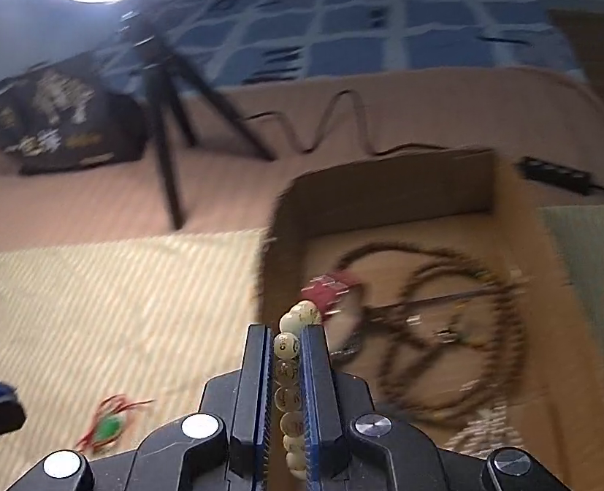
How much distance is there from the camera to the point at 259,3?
0.849 metres

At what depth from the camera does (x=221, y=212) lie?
16.57 inches

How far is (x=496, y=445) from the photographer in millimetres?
219

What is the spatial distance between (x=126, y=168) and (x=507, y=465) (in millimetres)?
528

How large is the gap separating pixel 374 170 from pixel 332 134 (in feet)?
0.504

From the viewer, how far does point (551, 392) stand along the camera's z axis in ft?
0.757

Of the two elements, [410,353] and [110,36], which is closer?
[410,353]

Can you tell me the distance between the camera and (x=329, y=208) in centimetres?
34.4

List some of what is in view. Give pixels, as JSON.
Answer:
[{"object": "cream bead bracelet", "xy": [288, 380]}]

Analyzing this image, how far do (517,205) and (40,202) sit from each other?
536 millimetres

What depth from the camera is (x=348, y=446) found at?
0.254ft

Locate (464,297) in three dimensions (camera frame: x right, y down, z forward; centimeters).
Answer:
(11.2, 3.6, 29.4)

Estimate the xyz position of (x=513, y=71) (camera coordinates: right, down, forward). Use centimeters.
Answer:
(26.0, -20.8, 47.5)

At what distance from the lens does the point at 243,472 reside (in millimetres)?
73

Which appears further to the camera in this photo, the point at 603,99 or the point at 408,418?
the point at 603,99

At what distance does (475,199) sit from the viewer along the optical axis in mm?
331

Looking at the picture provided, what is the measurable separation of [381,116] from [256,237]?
0.197m

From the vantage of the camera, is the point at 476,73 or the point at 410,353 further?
the point at 476,73
